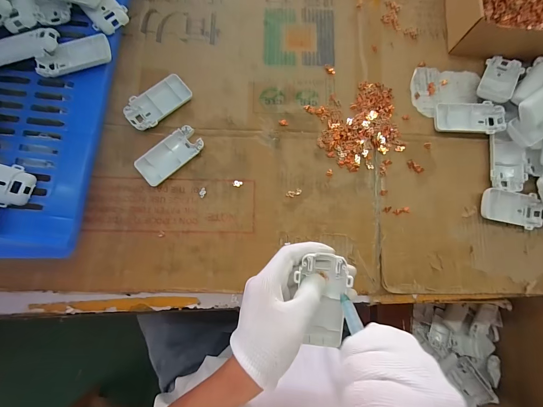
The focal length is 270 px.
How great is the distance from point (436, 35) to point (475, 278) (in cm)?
38.6

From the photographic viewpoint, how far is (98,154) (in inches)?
15.12

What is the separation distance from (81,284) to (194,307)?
0.497ft

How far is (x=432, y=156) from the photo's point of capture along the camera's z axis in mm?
410

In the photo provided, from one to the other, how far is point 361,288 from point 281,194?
0.175m

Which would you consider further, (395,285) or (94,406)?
(94,406)

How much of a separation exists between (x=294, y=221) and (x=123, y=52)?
0.361 m

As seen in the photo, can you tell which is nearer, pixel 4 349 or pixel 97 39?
pixel 97 39

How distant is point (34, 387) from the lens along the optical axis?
143.4 centimetres

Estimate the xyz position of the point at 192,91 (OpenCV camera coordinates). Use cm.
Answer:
(-11.8, -16.7, 40.8)

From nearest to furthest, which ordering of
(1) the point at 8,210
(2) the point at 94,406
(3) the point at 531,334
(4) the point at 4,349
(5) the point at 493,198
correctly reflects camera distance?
1. (1) the point at 8,210
2. (5) the point at 493,198
3. (3) the point at 531,334
4. (2) the point at 94,406
5. (4) the point at 4,349

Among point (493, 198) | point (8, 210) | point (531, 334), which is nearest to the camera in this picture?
point (8, 210)

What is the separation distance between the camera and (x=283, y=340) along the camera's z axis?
233 millimetres

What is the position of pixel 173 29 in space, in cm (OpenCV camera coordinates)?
(-15.5, -27.4, 43.0)

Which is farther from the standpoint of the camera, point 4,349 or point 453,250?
point 4,349

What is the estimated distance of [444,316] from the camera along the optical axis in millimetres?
660

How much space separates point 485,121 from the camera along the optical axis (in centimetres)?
41.0

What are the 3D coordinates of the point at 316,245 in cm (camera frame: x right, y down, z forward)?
(4.3, 4.1, 26.3)

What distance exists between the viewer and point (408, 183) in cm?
40.3

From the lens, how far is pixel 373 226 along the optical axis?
1.293 feet

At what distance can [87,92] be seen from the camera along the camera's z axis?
38.1 cm

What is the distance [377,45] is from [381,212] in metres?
0.271

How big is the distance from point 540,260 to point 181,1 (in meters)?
0.681
